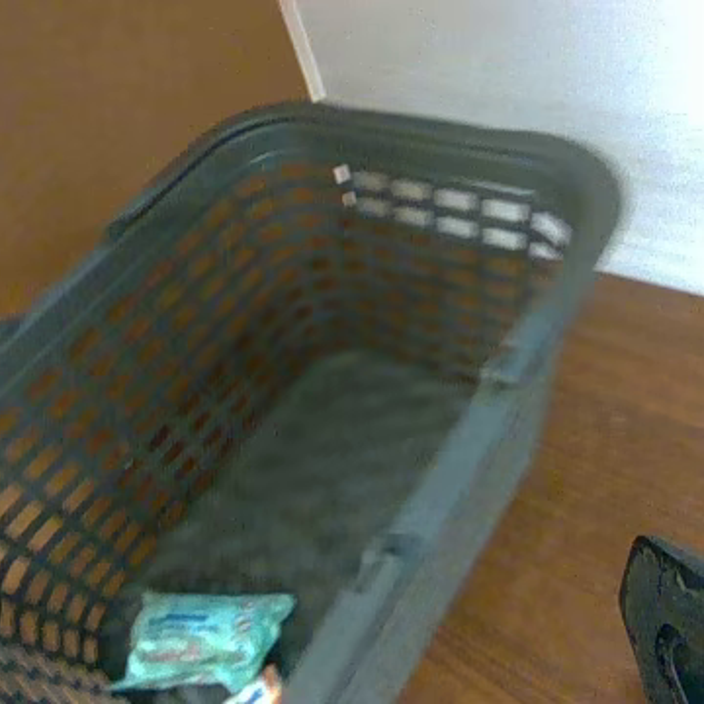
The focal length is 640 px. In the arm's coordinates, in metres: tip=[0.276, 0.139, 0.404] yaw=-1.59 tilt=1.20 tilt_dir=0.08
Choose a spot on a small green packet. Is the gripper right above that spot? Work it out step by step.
Small green packet: at (202, 634)
Spot straight below the gripper: below the picture
Gap right in the picture ≈ -0.166 m
Gap up in the picture ≈ 0.112 m
Picture right, in the arm's axes = (cos(yaw), sin(yaw)) = (cos(-1.59), sin(-1.59)) = (-0.019, -1.000)
Picture up, in the arm's axes = (-sin(yaw), cos(yaw)) = (1.000, -0.019)
Move = gap right · picture right + gap up · picture up = -0.166 · (-0.019, -1.000) + 0.112 · (1.000, -0.019) = (0.115, 0.164) m
Goal = tip + move = (0.276, 0.139) + (0.115, 0.164) = (0.391, 0.303) m
Length of the move = √(0.115² + 0.164²) = 0.200 m
Lined up (within 0.02 m)? 0.200 ≥ 0.02, so no
